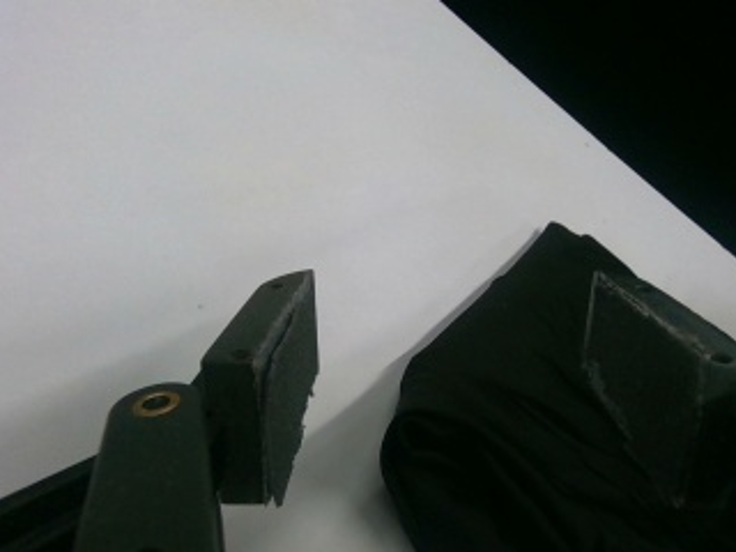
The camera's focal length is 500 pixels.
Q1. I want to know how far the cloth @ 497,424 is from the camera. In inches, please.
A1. About 6.7 inches.

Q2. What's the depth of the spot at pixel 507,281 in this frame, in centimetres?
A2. About 22.7 centimetres.

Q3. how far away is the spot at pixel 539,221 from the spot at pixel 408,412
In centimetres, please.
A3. About 17.1 centimetres.

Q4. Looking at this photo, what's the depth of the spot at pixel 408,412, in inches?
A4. About 6.1 inches.

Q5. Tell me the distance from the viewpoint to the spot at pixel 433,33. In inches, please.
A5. About 15.9 inches.

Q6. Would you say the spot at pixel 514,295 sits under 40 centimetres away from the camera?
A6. Yes.

